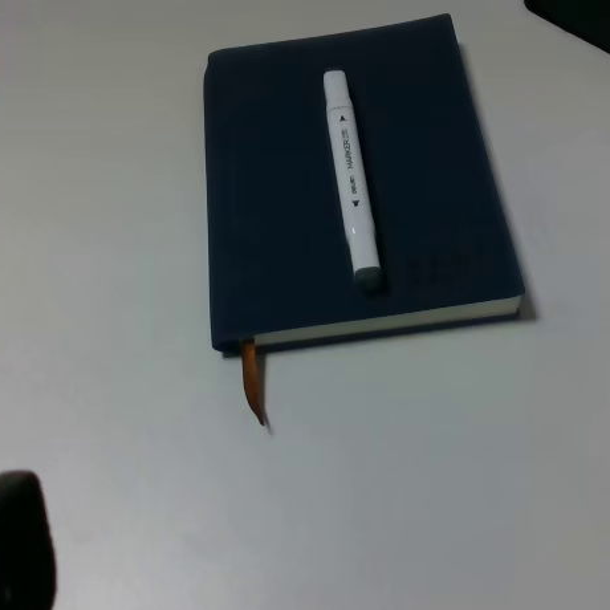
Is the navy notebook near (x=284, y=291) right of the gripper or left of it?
I'd say left.
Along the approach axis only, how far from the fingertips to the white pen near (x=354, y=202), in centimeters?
It's 30.1 cm.
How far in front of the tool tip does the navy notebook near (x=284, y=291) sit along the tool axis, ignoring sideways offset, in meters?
Estimated 0.274 m.
